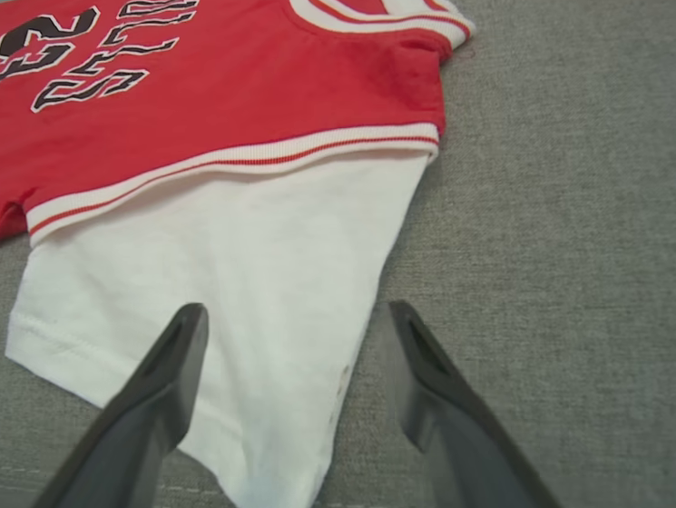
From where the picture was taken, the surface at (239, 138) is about 0.170 metres away.
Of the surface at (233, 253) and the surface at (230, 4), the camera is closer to the surface at (233, 253).
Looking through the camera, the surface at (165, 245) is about 0.153 metres away.
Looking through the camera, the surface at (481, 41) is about 0.193 metres away.
